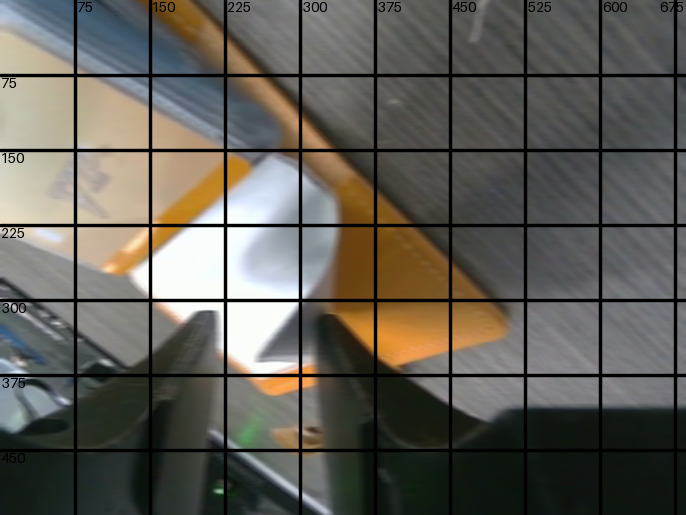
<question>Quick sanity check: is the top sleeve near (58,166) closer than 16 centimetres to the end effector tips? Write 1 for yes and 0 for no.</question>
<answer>1</answer>
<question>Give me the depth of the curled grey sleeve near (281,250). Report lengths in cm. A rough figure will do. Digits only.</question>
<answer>14</answer>
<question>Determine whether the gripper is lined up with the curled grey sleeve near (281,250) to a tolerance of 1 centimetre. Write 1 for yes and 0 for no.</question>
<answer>0</answer>
